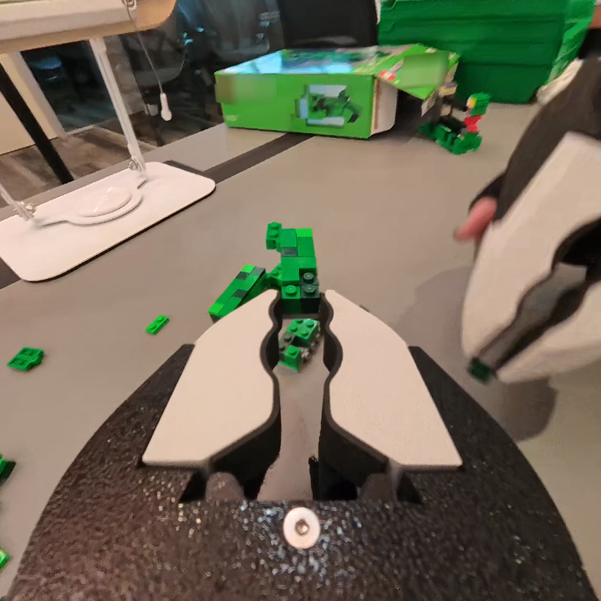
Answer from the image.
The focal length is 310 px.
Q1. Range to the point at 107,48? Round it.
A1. about 286cm

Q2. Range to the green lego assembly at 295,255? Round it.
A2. about 14cm

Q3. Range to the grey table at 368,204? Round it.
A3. about 33cm

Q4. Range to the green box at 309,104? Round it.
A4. about 46cm

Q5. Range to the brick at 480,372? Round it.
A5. about 13cm

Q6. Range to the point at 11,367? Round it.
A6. about 21cm

